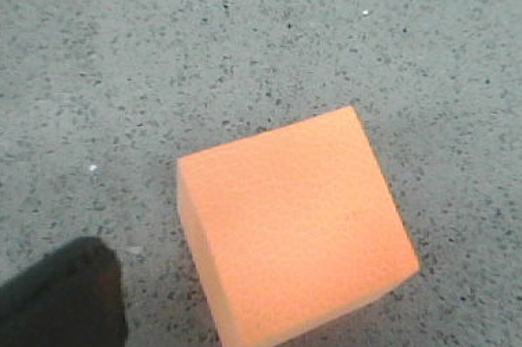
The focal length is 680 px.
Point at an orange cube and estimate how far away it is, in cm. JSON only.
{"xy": [297, 238], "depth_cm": 20.1}
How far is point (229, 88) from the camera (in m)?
0.284
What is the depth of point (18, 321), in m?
0.074
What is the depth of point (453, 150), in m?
0.298
